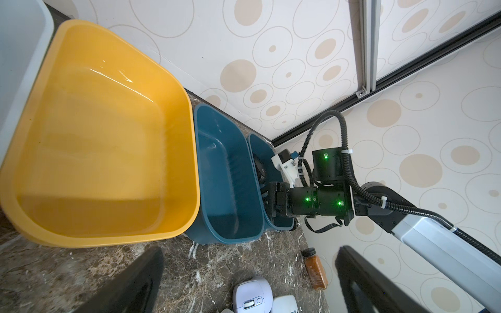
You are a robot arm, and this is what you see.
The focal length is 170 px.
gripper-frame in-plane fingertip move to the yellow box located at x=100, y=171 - left 179 mm / down 22 mm
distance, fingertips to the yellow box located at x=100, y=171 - 215 mm
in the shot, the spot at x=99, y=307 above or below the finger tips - below
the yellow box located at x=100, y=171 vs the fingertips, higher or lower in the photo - higher
